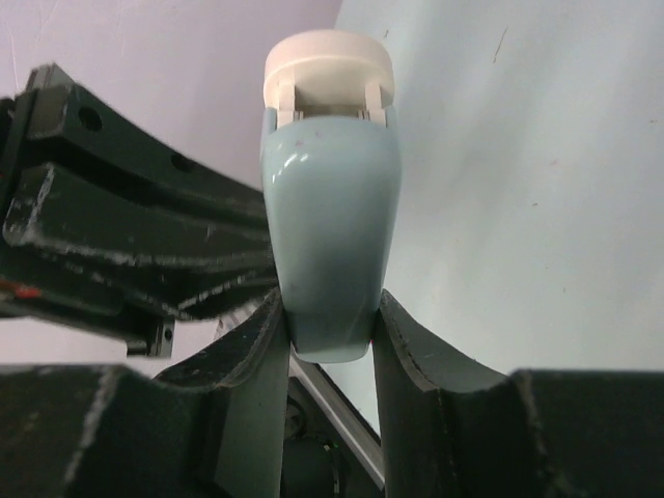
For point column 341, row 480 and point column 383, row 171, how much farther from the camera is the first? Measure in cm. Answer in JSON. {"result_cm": 24.8}
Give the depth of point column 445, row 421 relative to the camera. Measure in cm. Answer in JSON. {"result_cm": 5.3}
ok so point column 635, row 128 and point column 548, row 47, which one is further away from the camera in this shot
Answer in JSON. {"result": "point column 548, row 47"}
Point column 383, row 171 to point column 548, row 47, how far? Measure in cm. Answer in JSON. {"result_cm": 24.0}
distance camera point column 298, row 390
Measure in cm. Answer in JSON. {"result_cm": 41.8}
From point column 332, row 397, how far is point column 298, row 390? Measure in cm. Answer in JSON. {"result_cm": 4.9}
